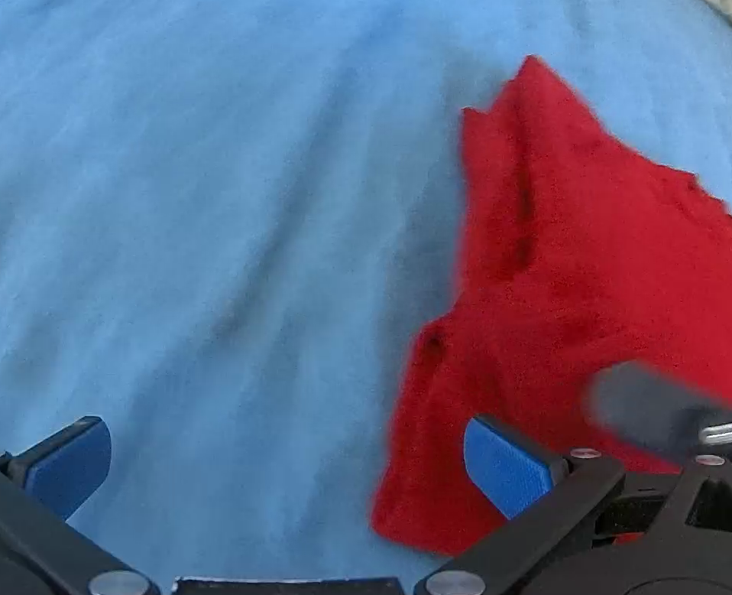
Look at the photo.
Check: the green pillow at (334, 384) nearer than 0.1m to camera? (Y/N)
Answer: not found
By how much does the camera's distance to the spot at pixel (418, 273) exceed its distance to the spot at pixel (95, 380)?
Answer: 0.077m
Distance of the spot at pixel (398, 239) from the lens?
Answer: 0.232m
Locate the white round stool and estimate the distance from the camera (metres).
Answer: not in this picture
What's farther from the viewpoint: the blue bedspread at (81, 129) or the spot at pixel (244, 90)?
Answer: the spot at pixel (244, 90)
